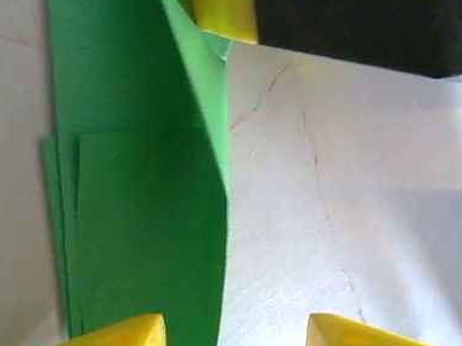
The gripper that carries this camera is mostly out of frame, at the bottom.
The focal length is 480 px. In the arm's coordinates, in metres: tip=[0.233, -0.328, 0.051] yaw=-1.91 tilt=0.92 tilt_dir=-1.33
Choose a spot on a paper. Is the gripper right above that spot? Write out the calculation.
Paper: at (136, 234)
Where the gripper would land: (137, 306)
Gap right in the image ~ 0.000 m
Gap up in the image ~ 0.017 m
Image right, in the arm's axes = (cos(yaw), sin(yaw)) = (cos(-1.91), sin(-1.91)) = (-0.333, -0.943)
Image up, in the arm's axes = (-sin(yaw), cos(yaw)) = (0.943, -0.333)
Move = gap right * image right + gap up * image up = 0.000 * (-0.333, -0.943) + 0.017 * (0.943, -0.333) = (0.016, -0.006) m
Target = tip + move = (0.233, -0.328) + (0.016, -0.006) = (0.249, -0.334) m
Distance to move = sqrt(0.016**2 + (-0.006)**2) = 0.017 m
Lined up (within 0.02 m)? 0.017 < 0.02, so yes
